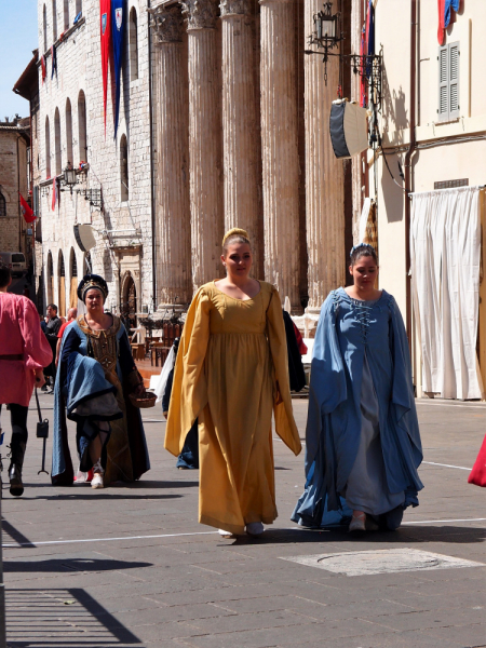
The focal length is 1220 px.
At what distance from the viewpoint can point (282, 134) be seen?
93.2 ft

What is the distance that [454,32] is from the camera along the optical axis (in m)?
19.1

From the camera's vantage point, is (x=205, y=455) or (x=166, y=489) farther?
(x=166, y=489)

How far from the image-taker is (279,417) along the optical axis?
25.8 feet

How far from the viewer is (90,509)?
895 centimetres

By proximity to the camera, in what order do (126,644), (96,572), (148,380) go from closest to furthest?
(126,644), (96,572), (148,380)

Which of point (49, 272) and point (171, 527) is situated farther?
point (49, 272)

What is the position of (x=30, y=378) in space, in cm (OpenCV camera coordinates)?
(-167, 43, 960)

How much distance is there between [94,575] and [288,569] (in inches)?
39.9

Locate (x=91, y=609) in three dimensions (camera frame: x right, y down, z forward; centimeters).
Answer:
(-69, 130, 554)

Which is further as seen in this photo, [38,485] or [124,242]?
[124,242]

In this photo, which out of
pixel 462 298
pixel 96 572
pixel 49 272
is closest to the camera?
pixel 96 572

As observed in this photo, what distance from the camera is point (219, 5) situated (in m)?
31.7

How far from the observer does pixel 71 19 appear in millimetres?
47812

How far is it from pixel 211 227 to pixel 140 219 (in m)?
6.15

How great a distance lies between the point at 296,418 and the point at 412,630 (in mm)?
12219

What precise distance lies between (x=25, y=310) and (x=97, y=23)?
1383 inches

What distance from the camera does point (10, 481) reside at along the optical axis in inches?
377

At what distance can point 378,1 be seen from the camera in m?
21.0

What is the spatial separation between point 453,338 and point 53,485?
9904 mm

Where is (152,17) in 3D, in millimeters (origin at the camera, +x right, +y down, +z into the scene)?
(-2714, -9214, 36719)

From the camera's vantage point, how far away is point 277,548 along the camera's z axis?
709 centimetres

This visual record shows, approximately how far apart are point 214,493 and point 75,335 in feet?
11.0
